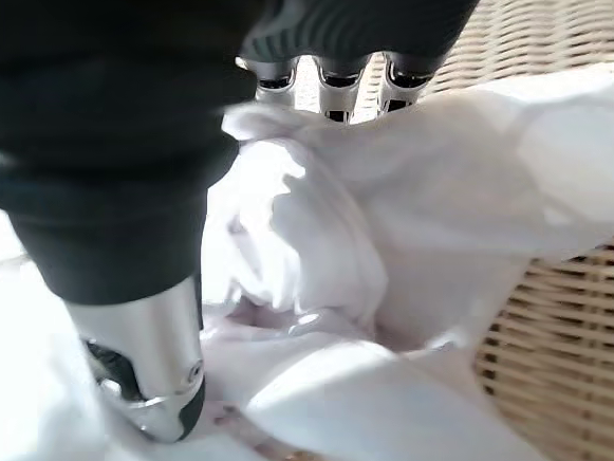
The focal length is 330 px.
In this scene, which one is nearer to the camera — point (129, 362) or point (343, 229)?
point (129, 362)

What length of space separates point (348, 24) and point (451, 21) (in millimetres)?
26

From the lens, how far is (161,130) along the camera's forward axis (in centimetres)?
5.3

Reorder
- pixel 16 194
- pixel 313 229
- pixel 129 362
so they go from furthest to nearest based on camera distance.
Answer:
pixel 313 229 > pixel 129 362 > pixel 16 194

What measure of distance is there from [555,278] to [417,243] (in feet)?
0.22

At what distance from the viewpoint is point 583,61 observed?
0.616ft

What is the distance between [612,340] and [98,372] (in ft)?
0.64

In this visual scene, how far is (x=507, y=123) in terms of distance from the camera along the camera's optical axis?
15.3 cm

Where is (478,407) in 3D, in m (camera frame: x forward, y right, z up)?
(0.112, 0.057, -0.059)

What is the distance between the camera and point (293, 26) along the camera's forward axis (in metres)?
0.08

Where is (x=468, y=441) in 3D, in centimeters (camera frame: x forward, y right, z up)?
(10.6, 5.2, -6.8)

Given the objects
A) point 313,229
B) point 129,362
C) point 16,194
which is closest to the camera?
point 16,194

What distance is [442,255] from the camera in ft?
0.49

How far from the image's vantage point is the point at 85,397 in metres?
0.11

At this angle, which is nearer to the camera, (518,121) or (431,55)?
(431,55)

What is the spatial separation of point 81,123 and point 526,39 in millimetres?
237

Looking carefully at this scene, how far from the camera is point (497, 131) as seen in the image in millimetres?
152

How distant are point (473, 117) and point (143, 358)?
0.510ft

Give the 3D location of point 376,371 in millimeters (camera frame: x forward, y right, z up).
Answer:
(107, 23, -46)

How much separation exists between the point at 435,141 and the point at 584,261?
85 mm

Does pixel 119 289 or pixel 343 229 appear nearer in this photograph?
pixel 119 289

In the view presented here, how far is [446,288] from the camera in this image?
0.493 ft

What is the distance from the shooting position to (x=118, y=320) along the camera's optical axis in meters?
0.07
